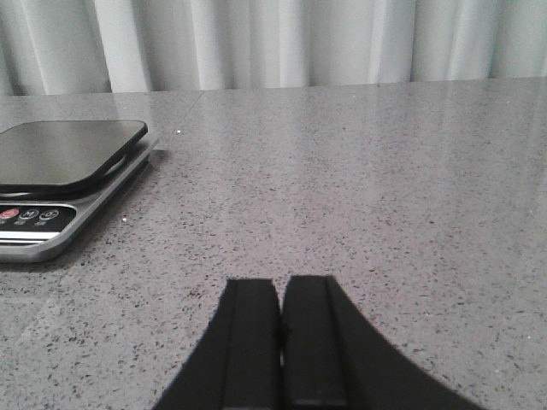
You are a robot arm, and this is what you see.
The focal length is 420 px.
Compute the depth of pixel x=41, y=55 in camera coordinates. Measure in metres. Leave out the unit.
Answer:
0.672
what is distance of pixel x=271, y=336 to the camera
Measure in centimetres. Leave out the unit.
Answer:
8.3
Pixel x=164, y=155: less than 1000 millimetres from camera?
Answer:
Yes
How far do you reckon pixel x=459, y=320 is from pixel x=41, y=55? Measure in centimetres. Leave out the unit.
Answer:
70.6
